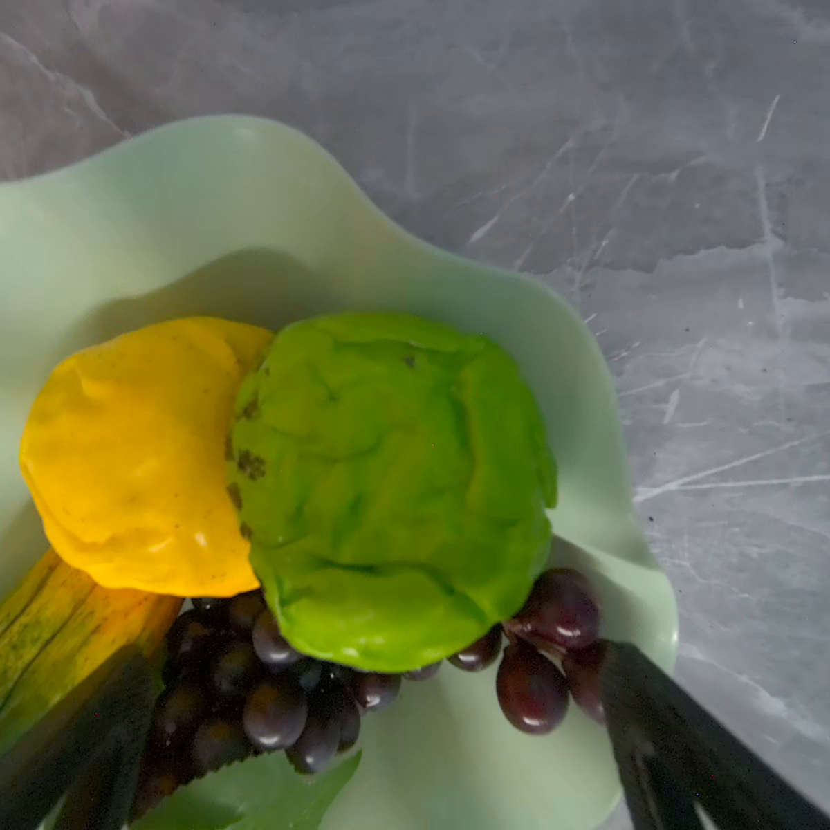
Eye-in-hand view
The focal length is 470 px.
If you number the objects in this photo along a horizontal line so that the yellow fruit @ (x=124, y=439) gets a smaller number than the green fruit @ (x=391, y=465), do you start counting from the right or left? Left.
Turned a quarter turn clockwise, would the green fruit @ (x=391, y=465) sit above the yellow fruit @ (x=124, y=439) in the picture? No.
